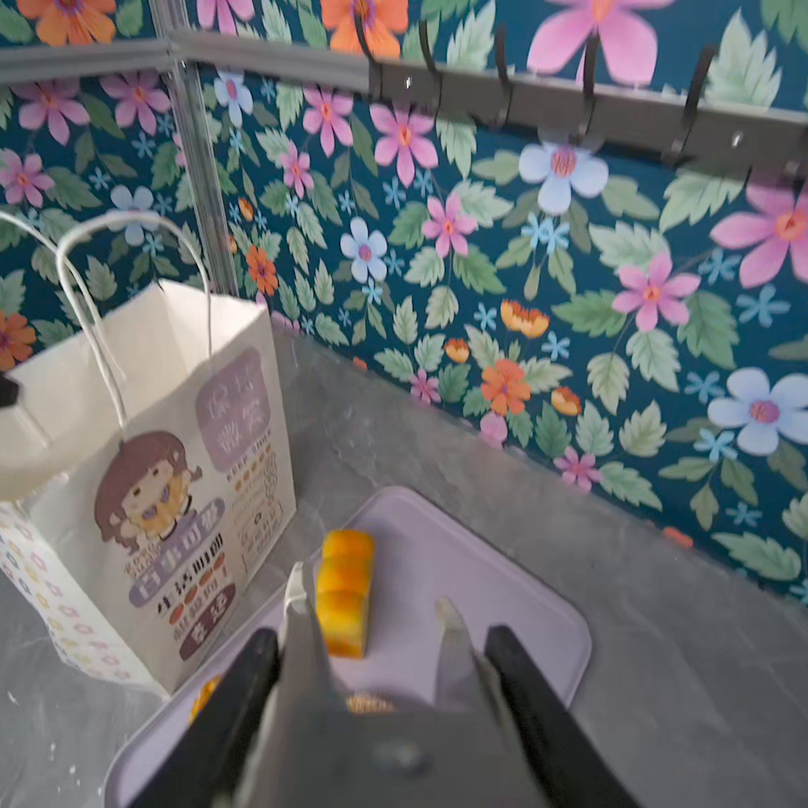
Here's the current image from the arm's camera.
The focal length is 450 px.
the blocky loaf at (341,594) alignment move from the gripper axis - Left 2.7 centimetres / down 24.1 centimetres.
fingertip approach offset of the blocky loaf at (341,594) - 22.3 centimetres.
